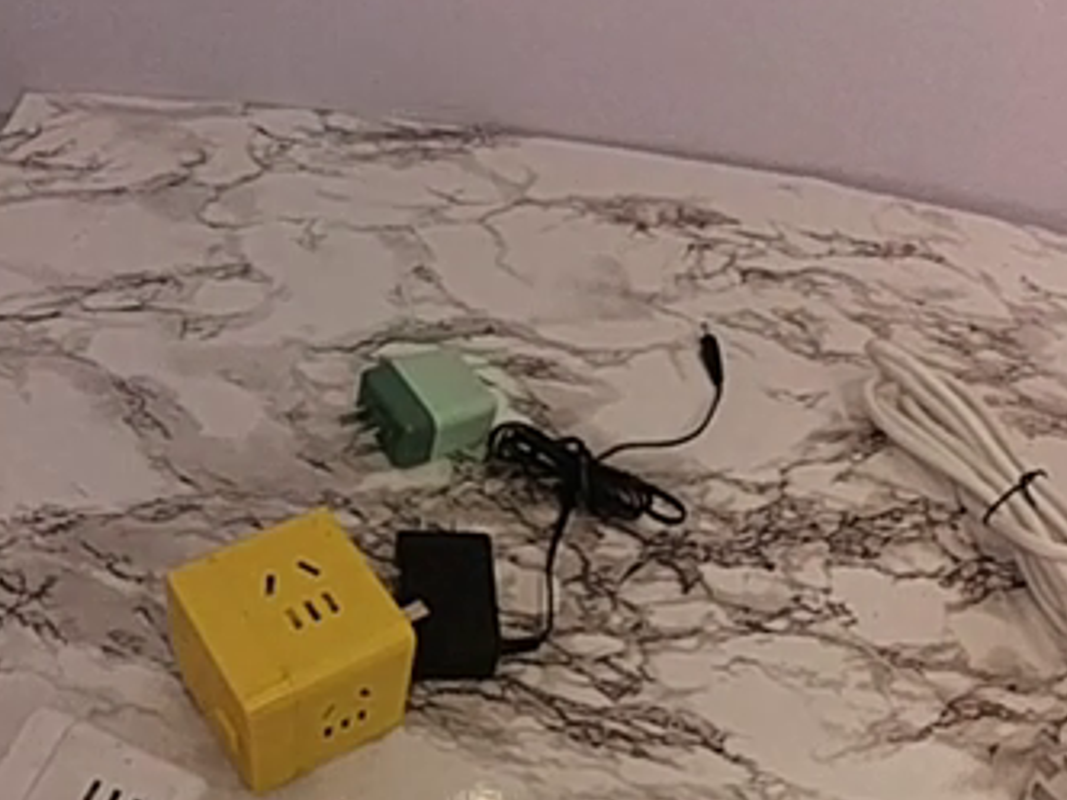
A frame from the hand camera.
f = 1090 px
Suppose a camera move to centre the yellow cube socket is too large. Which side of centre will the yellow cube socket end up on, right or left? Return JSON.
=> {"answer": "right"}
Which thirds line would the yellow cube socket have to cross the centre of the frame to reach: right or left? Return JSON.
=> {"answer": "right"}
